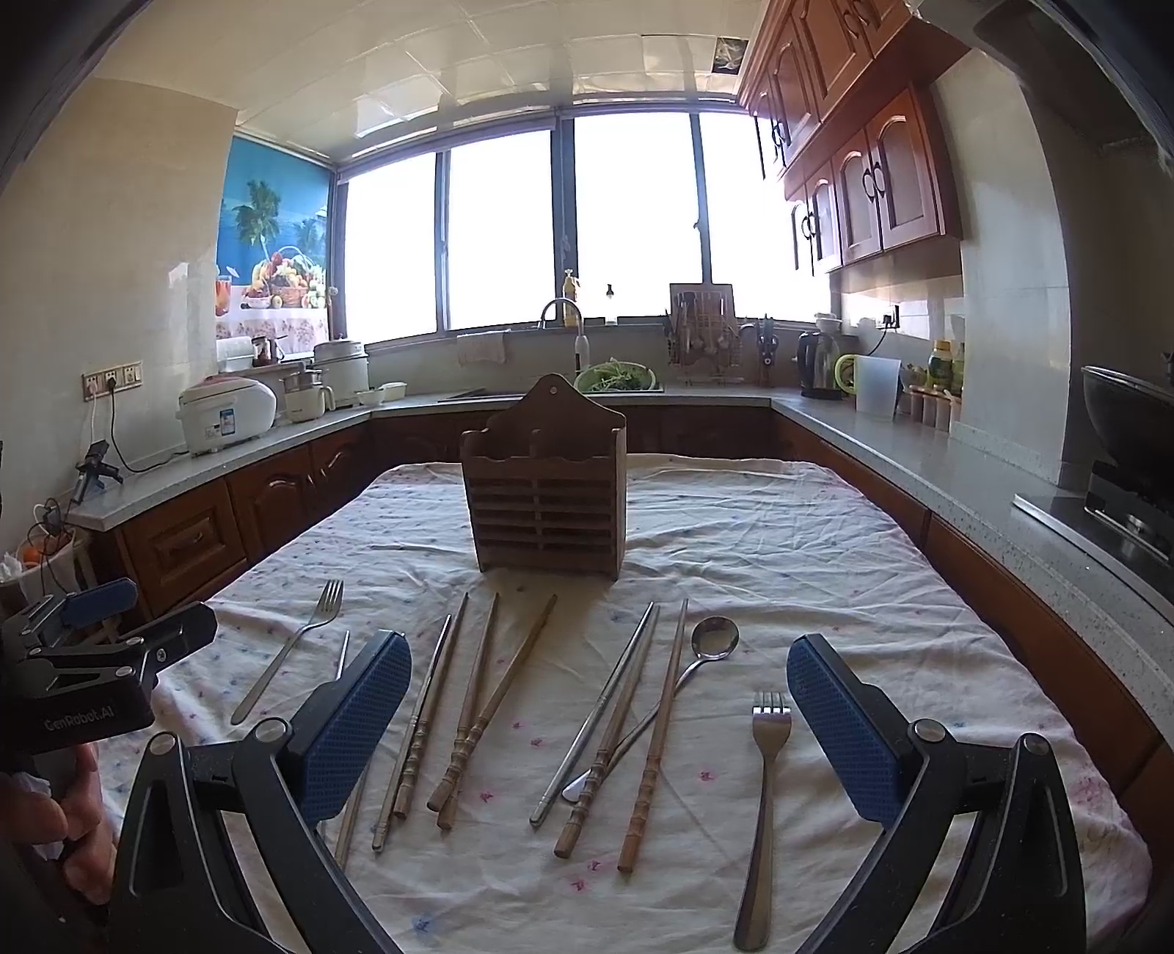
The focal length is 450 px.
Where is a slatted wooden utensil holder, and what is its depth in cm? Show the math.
Location: (547, 500)
Edge pixels: (541, 570), (544, 375)
Size in the image = √((544 - 541)² + (570 - 375)²) = 195 px
Real size ≈ 19.1 cm
Depth = focal length × real size / size in the image = 450 × 19.1 / 195 = 44.1 cm
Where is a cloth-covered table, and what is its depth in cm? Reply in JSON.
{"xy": [808, 536], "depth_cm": 46.9}
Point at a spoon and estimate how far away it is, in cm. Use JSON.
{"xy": [714, 637], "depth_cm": 31.6}
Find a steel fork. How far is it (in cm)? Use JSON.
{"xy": [276, 660], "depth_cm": 26.9}
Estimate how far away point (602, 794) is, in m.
0.194
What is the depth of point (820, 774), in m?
0.184
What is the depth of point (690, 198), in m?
1.769
